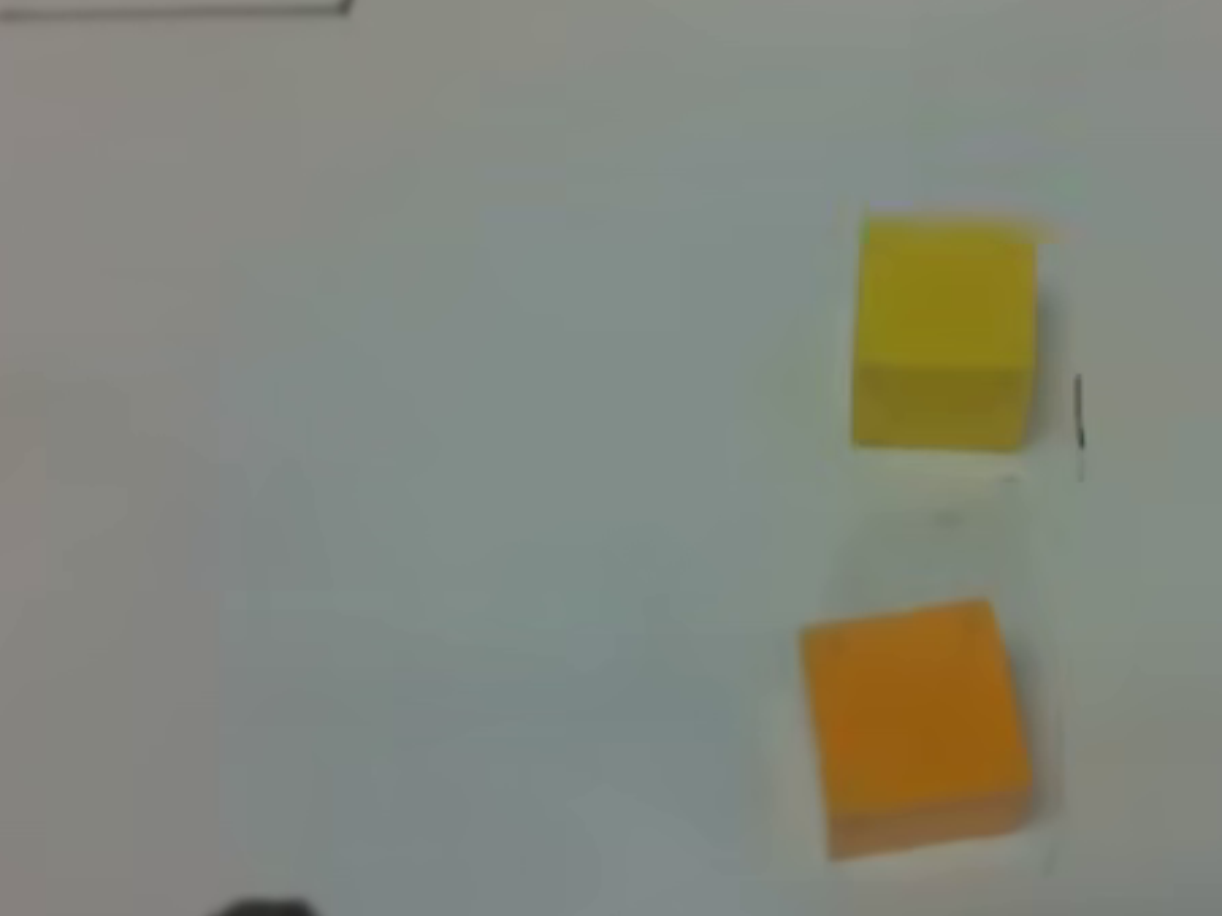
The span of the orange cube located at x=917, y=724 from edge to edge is 41 mm.
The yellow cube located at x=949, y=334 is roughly 40 mm across.
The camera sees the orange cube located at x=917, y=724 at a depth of 325 mm.
